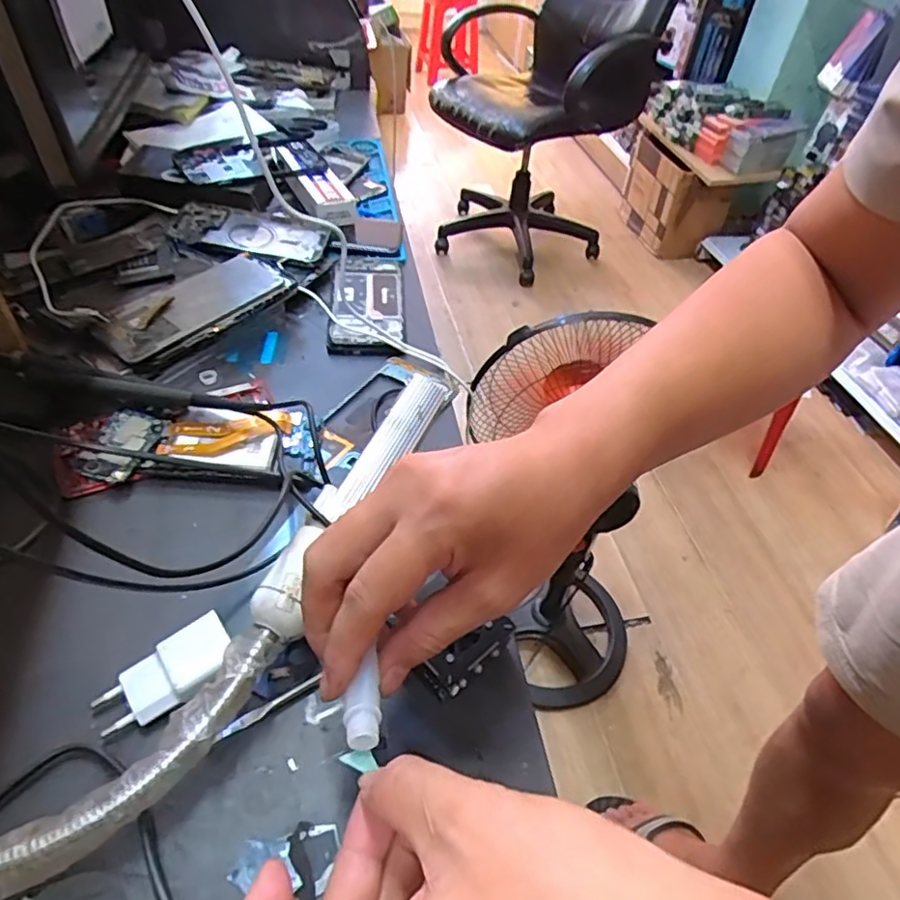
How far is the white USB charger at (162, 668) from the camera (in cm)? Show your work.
Opposite edges: (100, 734), (227, 633)
Actual size: about 8.8 cm
Size in pixels = sqrt((227 - 100)^2 + (734 - 633)^2) = 162 px
Focal length: about 620 px
Distance from the camera = focal length * actual size / size in pixels = 620 * 8.8 / 162 = 33.7 cm
